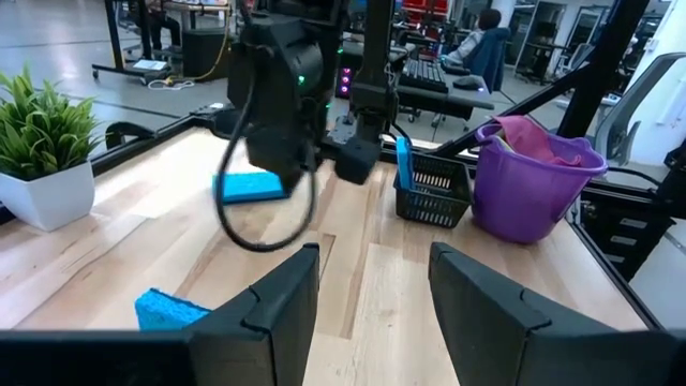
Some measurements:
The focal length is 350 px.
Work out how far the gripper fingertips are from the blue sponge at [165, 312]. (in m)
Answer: 0.196
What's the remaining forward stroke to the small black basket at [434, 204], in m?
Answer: 0.358
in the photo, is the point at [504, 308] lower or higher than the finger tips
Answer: lower
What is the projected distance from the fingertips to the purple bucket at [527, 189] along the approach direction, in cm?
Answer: 31.9
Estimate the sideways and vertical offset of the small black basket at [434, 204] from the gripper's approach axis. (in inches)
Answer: right 4.4, then down 4.8
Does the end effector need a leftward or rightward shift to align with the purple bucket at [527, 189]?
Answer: right
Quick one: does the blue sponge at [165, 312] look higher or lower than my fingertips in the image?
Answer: lower
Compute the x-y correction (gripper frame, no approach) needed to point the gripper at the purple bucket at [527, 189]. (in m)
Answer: right 0.219, then down 0.086
